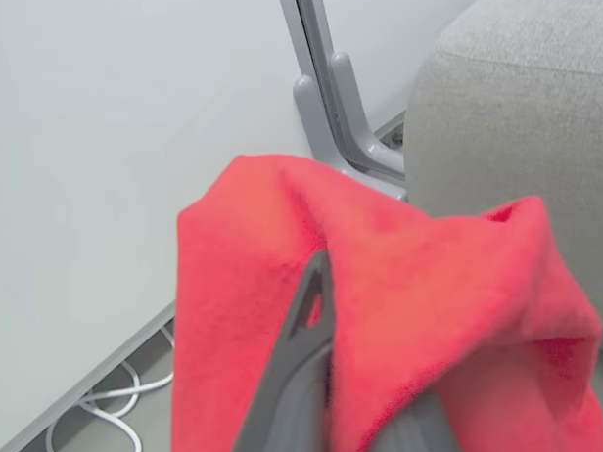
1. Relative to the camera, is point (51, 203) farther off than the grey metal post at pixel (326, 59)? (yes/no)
No
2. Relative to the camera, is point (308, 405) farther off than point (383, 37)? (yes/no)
No
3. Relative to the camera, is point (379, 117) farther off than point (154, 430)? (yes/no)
Yes
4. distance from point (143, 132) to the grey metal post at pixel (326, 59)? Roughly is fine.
29 centimeters
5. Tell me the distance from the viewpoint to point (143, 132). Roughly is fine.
55 centimeters
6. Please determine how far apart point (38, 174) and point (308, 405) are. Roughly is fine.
51 centimeters
